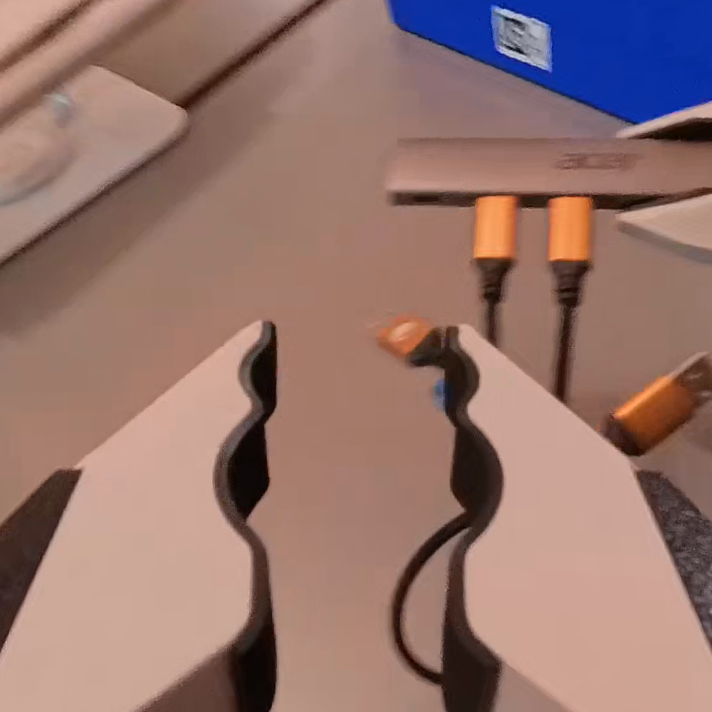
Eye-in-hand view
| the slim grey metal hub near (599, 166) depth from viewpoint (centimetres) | 20.1 |
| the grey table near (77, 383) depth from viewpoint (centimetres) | 37.7 |
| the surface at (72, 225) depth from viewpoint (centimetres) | 46.6 |
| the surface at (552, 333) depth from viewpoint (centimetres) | 34.2 |
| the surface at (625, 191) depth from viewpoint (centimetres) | 19.7 |
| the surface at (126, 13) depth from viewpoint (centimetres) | 39.9 |
